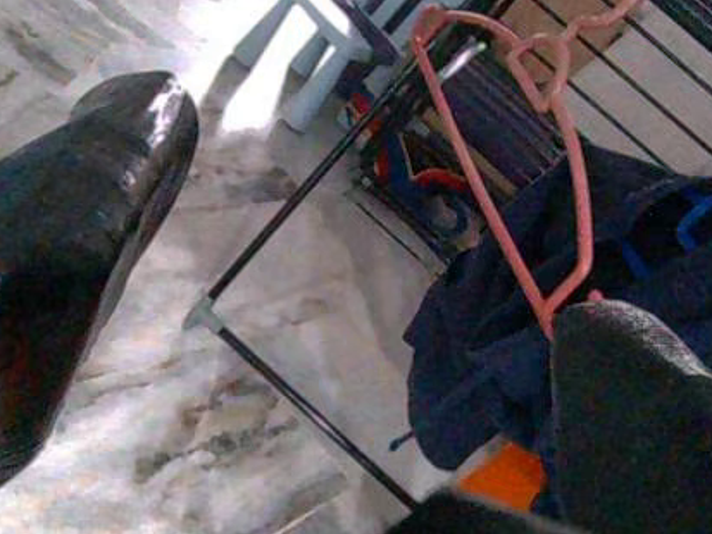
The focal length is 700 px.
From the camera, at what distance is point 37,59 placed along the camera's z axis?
1.29 m

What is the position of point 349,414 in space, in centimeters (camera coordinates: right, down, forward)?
(-1.5, 24.8, 120.0)

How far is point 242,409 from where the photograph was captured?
3.478 ft

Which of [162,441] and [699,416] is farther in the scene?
[162,441]

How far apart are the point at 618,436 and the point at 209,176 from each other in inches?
53.31

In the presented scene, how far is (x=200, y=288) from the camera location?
1.17 meters

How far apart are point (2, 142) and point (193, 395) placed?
0.53m

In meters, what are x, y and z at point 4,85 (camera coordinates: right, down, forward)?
(-0.630, -0.324, 1.194)

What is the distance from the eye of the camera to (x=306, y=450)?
1087mm

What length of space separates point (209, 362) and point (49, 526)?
346 mm

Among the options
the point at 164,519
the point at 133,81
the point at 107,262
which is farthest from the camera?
the point at 164,519

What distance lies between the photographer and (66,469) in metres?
0.84

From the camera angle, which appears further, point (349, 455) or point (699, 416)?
point (349, 455)

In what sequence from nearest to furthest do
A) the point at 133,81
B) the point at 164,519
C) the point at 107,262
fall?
1. the point at 107,262
2. the point at 133,81
3. the point at 164,519

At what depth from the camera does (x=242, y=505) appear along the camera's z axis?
95.8cm

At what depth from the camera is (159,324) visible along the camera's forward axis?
106.7 cm

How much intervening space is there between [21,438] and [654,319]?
0.08 metres

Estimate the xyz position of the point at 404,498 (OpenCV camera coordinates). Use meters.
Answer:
(0.072, 0.360, 1.116)

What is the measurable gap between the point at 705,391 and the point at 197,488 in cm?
93.3

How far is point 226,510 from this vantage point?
942 mm

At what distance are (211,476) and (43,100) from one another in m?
0.75

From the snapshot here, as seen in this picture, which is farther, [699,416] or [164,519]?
[164,519]

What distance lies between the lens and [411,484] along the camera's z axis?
1181 mm
